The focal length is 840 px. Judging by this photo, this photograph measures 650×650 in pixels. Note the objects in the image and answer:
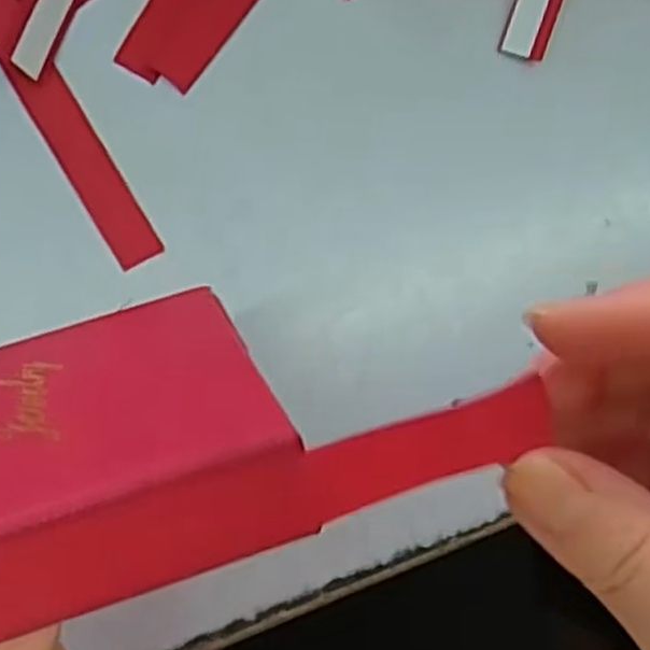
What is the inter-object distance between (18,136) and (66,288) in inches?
2.07

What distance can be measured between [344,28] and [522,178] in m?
0.079

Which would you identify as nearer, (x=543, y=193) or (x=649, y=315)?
(x=649, y=315)

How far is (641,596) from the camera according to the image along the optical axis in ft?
0.473

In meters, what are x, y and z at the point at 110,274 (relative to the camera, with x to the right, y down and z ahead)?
(-0.071, -0.016, 0.280)

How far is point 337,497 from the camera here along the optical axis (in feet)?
0.485

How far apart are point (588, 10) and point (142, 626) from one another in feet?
0.851

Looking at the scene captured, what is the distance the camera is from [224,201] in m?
0.288

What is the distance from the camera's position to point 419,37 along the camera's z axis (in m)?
0.306

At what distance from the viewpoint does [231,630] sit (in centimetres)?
27.0

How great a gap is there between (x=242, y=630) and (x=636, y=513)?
0.162 m

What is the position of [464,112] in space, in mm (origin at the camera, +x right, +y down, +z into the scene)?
(48, -72, 305)

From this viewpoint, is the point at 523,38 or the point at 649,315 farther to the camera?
the point at 523,38

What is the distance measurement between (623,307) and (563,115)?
0.178 m

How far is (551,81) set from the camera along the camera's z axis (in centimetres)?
30.9

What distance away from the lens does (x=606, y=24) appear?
312mm

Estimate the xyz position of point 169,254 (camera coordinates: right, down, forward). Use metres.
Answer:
(-0.052, -0.023, 0.284)

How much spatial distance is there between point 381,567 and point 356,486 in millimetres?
142

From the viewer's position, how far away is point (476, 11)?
0.309 metres

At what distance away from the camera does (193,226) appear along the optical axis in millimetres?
286
